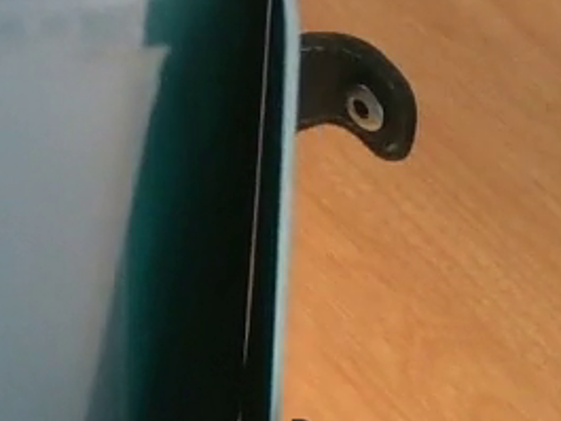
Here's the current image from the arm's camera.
Measured from the camera, the spot at pixel (x=430, y=7) is 0.442 metres away.
The spot at pixel (x=409, y=276) appears at a camera distance of 0.397 metres.
The spot at pixel (x=498, y=386) has a depth from the camera of 0.382 metres.
The camera is separated from the spot at pixel (x=549, y=66) by 0.432 metres.
Measured from the camera, the spot at pixel (x=392, y=358) is 0.384 metres away.
